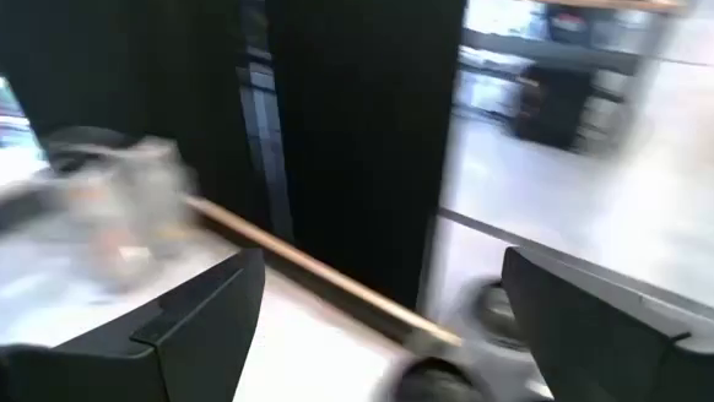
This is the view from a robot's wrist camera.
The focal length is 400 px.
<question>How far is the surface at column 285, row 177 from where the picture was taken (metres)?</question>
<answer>1.186</answer>
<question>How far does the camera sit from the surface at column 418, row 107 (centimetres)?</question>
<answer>87.9</answer>
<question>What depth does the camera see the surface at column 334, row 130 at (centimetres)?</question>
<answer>101.6</answer>
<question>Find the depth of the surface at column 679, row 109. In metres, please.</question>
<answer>3.277</answer>
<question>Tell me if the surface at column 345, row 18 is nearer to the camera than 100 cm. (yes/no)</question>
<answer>Yes.</answer>
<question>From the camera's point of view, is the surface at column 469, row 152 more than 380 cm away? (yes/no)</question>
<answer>No.</answer>
